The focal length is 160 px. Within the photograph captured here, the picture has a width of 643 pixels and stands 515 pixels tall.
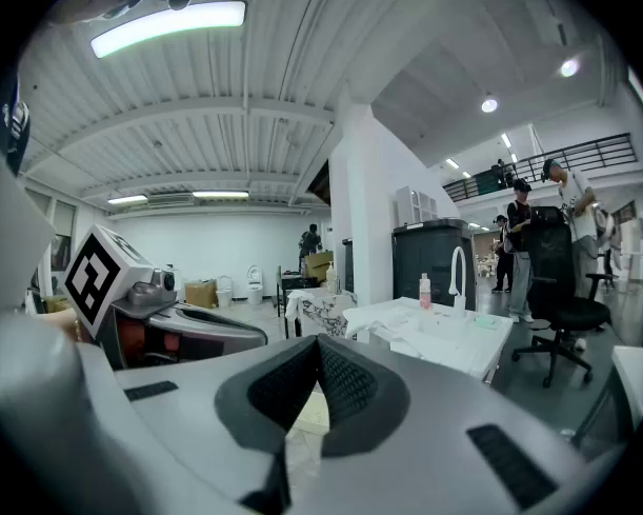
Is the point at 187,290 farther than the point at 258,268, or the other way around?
the point at 258,268

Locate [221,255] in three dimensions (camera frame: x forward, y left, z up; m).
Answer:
(3.815, 2.653, 0.058)

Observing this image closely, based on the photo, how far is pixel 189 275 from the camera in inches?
136.15

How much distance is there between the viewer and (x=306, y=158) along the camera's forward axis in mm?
2423

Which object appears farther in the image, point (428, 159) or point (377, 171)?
point (428, 159)

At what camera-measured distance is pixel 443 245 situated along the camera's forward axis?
2.924ft

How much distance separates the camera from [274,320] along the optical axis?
107.10 inches

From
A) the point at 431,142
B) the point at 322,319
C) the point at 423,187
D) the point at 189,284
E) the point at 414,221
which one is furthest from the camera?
the point at 431,142

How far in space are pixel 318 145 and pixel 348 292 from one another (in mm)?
1996

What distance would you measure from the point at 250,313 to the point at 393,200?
3.481 metres

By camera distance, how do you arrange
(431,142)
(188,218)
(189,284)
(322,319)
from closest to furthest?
(322,319) < (189,284) < (188,218) < (431,142)

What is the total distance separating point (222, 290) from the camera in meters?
3.606

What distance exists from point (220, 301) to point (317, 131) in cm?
403.5

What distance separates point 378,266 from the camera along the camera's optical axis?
1.148 meters

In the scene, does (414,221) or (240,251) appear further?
(240,251)

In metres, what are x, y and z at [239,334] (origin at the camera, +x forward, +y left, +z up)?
(0.110, 0.064, -0.060)

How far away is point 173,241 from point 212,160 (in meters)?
2.610

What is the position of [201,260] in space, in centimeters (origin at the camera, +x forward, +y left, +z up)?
(360.0, 315.3, -7.9)

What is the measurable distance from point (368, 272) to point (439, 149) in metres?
6.220

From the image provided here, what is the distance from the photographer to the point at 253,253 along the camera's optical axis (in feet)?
13.627

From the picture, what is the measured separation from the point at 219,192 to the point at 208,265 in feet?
6.573

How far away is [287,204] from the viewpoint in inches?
170.63

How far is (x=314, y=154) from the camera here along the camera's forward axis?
7.053ft
